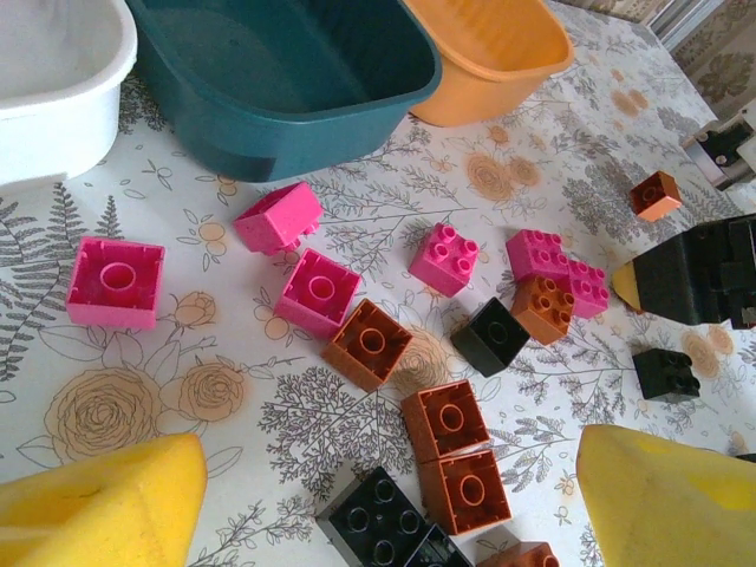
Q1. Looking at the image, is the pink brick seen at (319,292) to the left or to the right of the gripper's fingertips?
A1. left

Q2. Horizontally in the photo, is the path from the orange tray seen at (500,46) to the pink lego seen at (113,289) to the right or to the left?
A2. left

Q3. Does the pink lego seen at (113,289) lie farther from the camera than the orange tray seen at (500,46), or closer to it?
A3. closer

